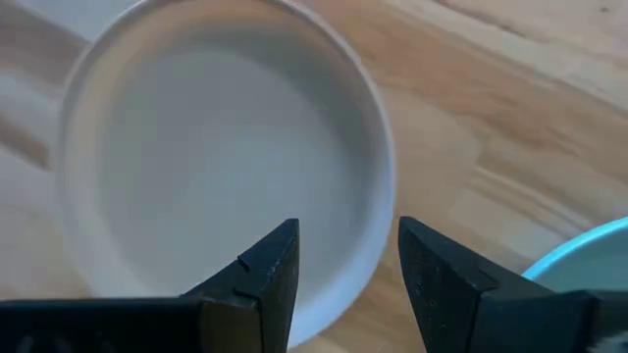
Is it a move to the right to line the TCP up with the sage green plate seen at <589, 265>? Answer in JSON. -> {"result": true}
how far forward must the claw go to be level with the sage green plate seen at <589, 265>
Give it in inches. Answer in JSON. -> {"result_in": 0.8}
